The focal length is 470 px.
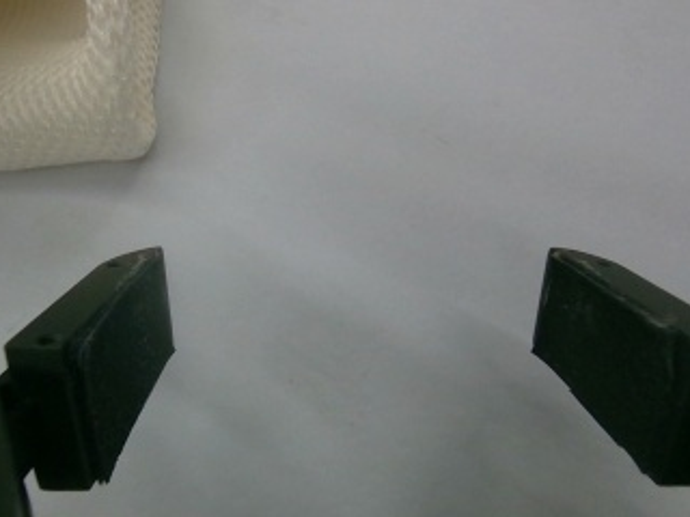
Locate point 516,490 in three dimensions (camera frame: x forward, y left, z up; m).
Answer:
(0.103, -0.037, -0.051)

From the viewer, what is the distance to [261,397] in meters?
0.12

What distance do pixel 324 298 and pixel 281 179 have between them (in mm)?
44

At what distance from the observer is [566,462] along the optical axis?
10.6cm

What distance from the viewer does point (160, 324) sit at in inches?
3.70

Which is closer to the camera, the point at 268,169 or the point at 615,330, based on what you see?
the point at 615,330

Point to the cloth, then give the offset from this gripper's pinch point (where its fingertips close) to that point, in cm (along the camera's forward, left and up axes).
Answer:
(11, 87), offset (2.5, 10.6, 6.1)

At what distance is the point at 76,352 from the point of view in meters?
0.07

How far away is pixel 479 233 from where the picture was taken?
13.6cm

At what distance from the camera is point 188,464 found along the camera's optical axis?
4.33 inches

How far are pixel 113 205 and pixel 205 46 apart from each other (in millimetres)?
76

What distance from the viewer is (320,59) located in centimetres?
17.4

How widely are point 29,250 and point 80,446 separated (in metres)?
0.10

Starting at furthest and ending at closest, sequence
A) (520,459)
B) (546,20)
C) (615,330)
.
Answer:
(546,20) > (520,459) > (615,330)

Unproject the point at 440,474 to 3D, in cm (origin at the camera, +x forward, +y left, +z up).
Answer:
(10.6, -2.1, -4.9)

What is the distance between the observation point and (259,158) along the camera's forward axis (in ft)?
0.50

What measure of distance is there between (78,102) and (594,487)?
0.17 metres

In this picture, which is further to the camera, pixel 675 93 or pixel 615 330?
pixel 675 93
